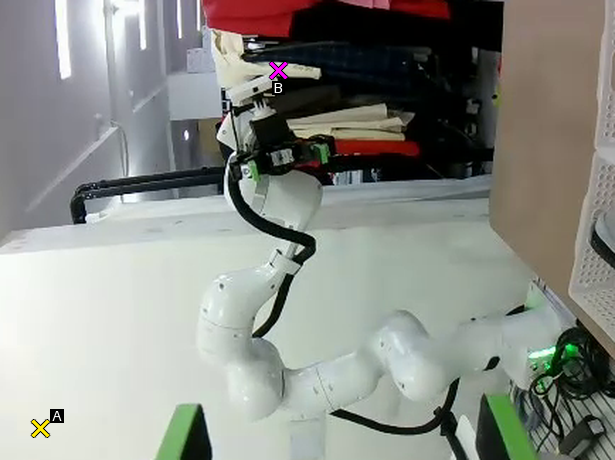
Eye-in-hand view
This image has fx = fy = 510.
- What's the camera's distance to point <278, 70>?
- 6.2 feet or so.
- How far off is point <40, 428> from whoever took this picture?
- It's 7.9 feet away.
